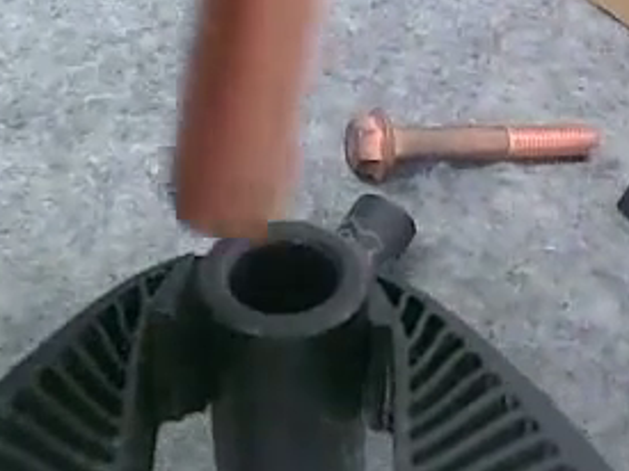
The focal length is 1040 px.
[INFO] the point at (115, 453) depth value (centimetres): 10
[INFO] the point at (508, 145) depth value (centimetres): 29
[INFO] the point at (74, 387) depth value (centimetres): 11
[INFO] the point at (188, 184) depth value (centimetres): 11
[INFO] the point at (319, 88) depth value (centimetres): 30
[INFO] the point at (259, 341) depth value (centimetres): 12
